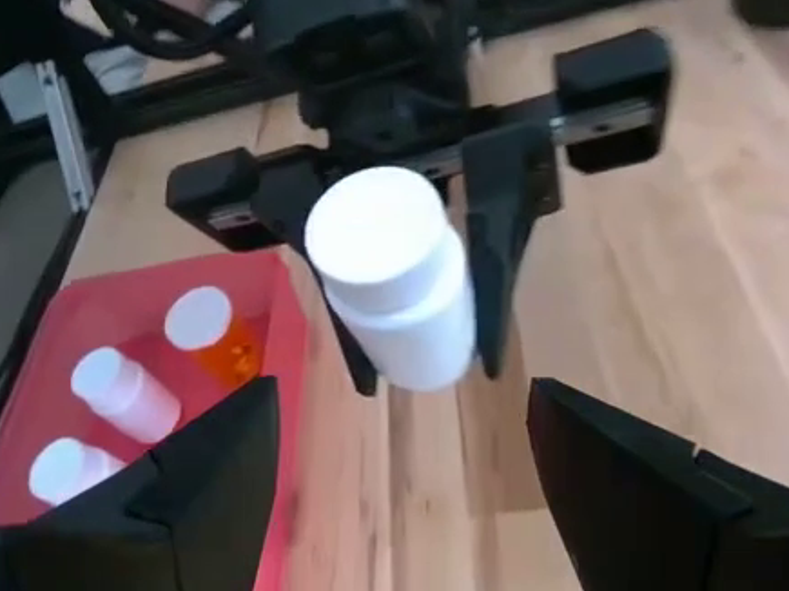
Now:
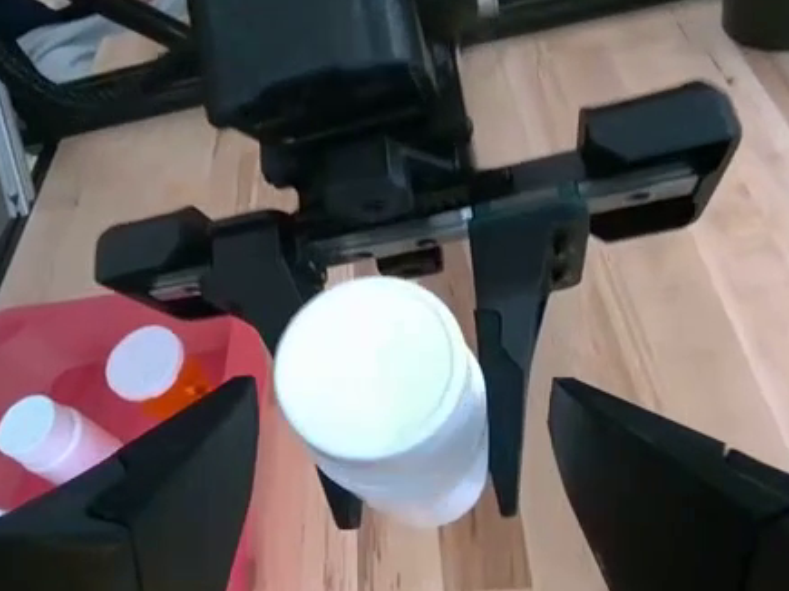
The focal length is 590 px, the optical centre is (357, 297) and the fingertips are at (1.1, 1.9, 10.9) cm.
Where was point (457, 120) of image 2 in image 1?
[457, 72]
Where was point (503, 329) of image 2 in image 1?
[488, 228]
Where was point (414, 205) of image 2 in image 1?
[418, 136]
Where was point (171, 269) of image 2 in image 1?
[225, 200]
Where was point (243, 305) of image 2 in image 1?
[286, 222]
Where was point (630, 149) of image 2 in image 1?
[587, 79]
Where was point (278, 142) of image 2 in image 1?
[312, 87]
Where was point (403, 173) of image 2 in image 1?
[407, 106]
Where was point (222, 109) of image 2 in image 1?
[269, 49]
